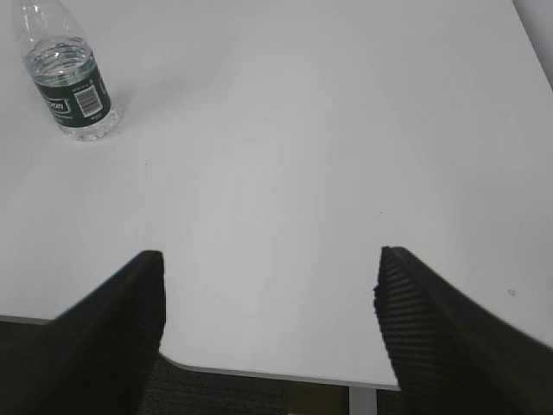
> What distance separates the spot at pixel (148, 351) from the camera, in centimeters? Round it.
The depth is 11 centimeters.
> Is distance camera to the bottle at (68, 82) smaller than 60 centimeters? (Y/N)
Y
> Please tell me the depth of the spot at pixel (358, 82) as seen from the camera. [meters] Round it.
Around 0.51 meters.
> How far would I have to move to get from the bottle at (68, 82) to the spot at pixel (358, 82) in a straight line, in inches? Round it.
They're about 12 inches apart.
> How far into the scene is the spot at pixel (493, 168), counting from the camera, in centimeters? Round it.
Around 45 centimeters.
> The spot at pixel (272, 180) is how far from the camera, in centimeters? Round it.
About 42 centimeters from the camera.
